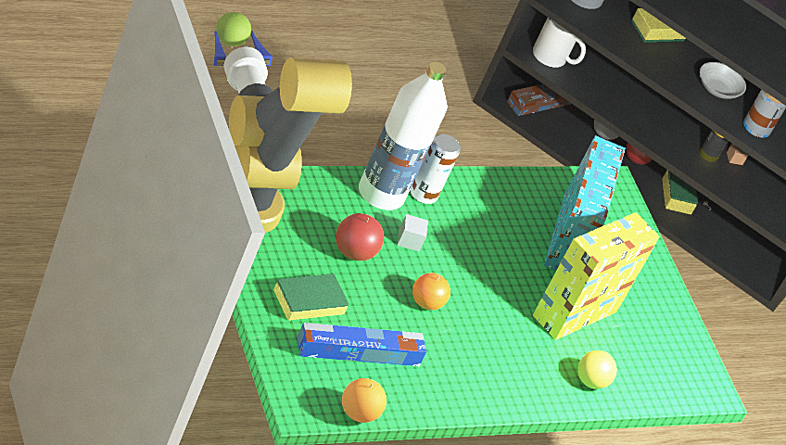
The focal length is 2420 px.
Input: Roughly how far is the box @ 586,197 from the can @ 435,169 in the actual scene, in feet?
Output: 0.9 ft
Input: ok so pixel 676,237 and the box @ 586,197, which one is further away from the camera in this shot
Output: pixel 676,237
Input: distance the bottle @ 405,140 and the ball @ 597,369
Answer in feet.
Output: 1.7 ft
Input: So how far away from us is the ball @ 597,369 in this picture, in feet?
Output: 13.5 ft
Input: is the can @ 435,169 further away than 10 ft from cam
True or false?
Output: true
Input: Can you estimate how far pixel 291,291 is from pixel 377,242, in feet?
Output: 0.6 ft
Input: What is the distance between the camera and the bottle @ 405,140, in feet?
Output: 13.8 ft
